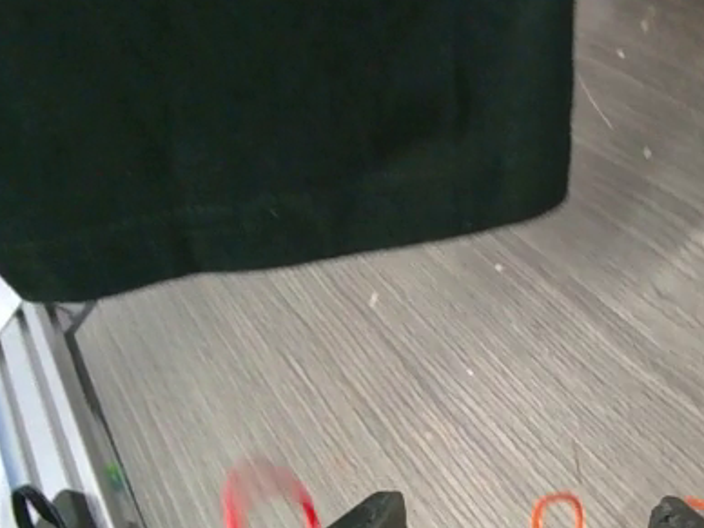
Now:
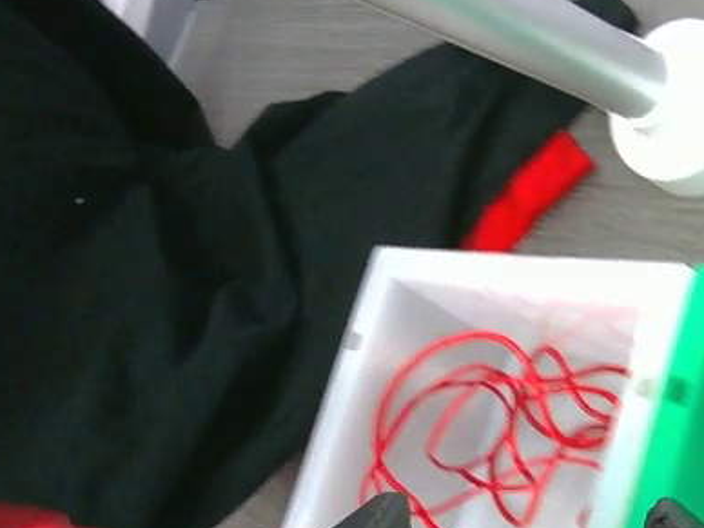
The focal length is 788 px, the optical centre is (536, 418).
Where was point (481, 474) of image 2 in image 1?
out of view
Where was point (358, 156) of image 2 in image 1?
out of view
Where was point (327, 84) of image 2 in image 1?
out of view
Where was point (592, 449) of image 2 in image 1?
out of view
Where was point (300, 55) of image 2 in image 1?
out of view
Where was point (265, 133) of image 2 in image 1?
out of view
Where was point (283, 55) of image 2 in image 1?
out of view
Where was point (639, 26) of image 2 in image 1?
out of view
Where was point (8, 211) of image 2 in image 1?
out of view
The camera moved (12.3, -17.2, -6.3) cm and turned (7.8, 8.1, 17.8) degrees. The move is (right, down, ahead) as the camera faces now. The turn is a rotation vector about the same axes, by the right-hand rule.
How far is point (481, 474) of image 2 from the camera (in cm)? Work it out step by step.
Match in image 1: out of view, so can't triangulate
Estimated depth ≈ 31.7 cm
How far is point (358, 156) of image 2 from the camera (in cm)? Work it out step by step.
Match in image 1: out of view, so can't triangulate
Estimated depth ≈ 36.8 cm
